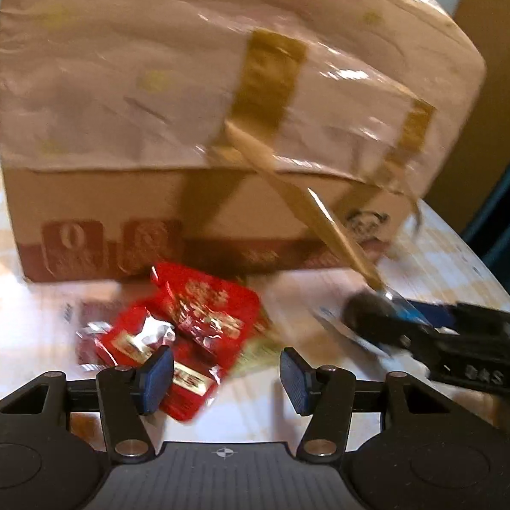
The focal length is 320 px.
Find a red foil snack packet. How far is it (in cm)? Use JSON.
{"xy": [203, 315], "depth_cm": 17.4}
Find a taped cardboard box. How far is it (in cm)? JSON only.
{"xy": [124, 95], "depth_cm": 11.0}
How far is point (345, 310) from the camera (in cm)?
22.1
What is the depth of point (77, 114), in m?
0.109
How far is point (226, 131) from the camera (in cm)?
13.6
